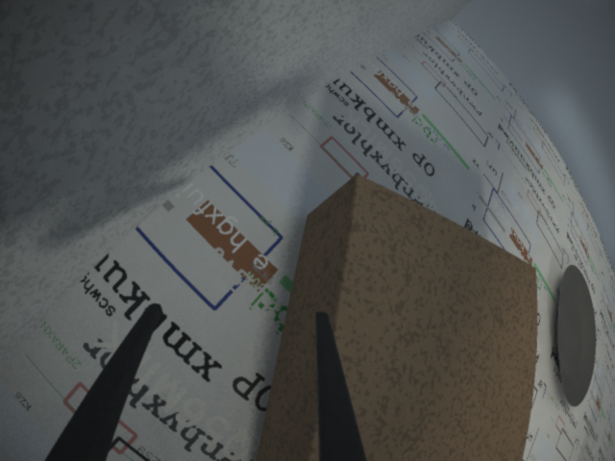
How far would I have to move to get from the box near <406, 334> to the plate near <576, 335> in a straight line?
roughly 49.6 cm
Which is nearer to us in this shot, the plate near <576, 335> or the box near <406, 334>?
the box
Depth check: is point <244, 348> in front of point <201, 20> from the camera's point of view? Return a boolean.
false
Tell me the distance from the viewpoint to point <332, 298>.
roughly 14.5 cm
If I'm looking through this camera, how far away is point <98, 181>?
roughly 10.0 cm
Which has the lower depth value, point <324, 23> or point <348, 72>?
point <324, 23>
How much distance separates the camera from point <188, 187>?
roughly 19.6 cm
